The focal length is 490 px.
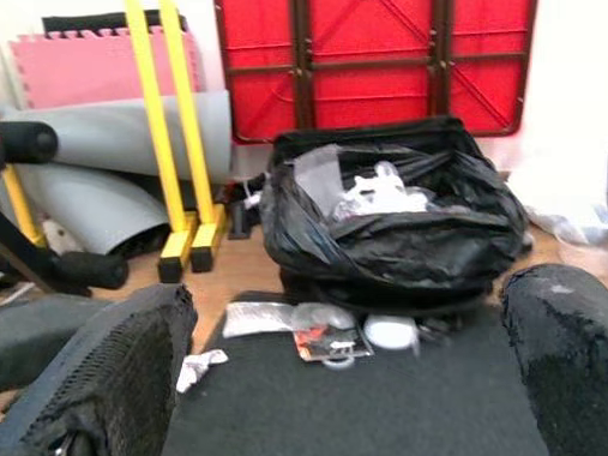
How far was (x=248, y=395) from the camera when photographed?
0.826m

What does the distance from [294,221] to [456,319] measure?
361mm

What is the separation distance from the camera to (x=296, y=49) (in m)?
1.298

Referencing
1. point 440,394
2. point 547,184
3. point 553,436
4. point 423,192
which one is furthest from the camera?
point 547,184

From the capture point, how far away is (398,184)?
1.019 metres

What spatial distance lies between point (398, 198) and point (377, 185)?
0.231 feet

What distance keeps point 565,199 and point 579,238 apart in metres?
0.103

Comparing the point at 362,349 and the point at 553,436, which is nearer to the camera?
the point at 553,436

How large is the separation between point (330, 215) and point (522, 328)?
3.202ft

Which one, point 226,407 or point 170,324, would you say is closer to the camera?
point 170,324

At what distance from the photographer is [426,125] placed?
113.0 cm

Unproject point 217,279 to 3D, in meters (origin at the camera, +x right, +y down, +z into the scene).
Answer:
(-0.209, 0.123, 1.174)

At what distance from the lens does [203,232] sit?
1.274m

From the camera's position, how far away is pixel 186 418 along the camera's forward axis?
79.4 cm

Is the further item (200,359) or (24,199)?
(24,199)

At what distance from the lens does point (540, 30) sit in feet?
4.301

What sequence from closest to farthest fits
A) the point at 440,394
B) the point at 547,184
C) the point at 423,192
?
the point at 440,394 < the point at 423,192 < the point at 547,184

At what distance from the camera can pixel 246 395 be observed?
82.7cm

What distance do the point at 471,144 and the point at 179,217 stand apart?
2.417ft

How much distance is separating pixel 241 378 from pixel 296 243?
0.259m

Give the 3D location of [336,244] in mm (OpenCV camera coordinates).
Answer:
(56, 28, 854)

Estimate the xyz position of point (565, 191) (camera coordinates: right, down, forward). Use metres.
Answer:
(0.650, -0.091, 1.216)

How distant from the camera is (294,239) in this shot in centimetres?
86.6
